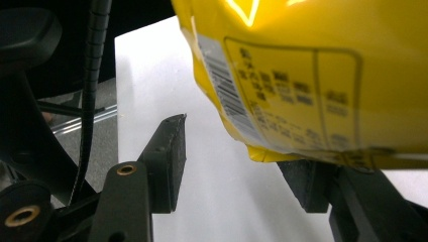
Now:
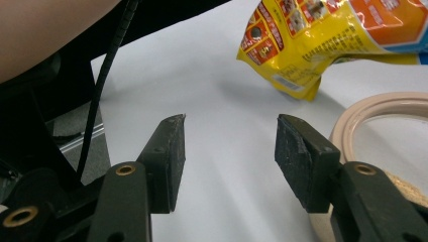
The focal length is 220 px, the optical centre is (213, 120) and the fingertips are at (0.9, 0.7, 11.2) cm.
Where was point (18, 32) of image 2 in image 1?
out of view
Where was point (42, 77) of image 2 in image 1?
[31, 57]
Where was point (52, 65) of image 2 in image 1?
[45, 40]
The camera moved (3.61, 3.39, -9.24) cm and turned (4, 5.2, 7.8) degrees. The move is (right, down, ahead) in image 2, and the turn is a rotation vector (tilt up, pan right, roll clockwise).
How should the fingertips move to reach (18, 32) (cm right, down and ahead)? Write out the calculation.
Match in image 1: out of view, so can't triangulate
Estimated depth ≈ 19.9 cm
Right of the camera ≈ -17.8 cm
Down from the camera ≈ -8.0 cm
Offset = (right, down, depth) - fingertips = (-17.8, -8.0, 19.9) - (0.9, 0.7, 11.2) = (-18.7, -8.7, 8.7) cm
Between the fingers? no
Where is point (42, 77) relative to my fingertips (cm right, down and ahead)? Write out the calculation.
Match in image 1: (31, 57)
Lens distortion: small
Corrected for the turn = (31, 57) rotated by (-4, -5.2, -7.8) degrees = (-9, 97)
Shift in x = -9 - 42 = -51 px
Pixels from centre = -9 - 213 = -222 px
Depth = (focal length · move right - pixels from centre · move ahead) / shift = (220 · 3.61 - (-222) · (-9.24)) / (-51) = (794.2 - 2051.28) / (-51) = -1257.08 / (-51) = 24.6 cm
Right of the camera ≈ -19.3 cm
Down from the camera ≈ -5.0 cm
Offset = (right, down, depth) - fingertips = (-19.3, -5.0, 24.6) - (0.9, 0.7, 11.2) = (-20.2, -5.7, 13.4) cm
Between the fingers? no
